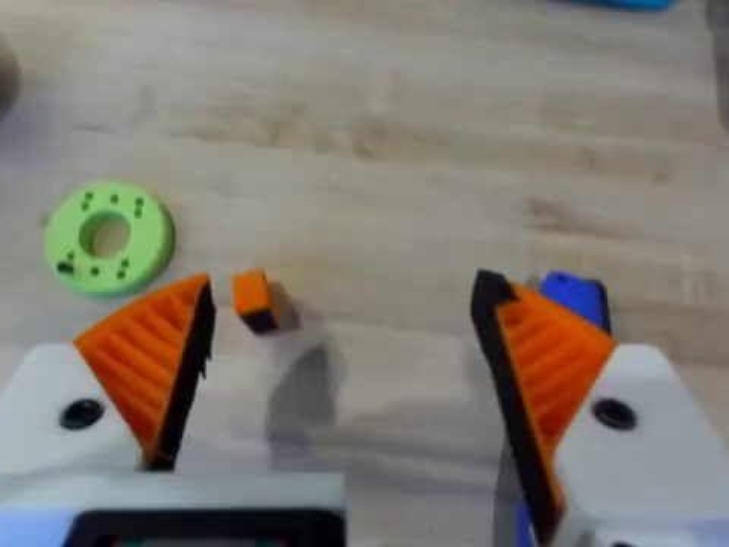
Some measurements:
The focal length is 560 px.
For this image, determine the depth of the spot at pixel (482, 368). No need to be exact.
Roughly 16 inches from the viewpoint.
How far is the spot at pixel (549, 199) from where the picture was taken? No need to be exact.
Approximately 17 inches.
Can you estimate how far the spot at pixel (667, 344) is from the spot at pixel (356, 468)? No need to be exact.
Around 10 inches, point to point.
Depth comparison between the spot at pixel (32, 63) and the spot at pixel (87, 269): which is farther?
The spot at pixel (32, 63) is the farther one.
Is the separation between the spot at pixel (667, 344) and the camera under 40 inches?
Yes.
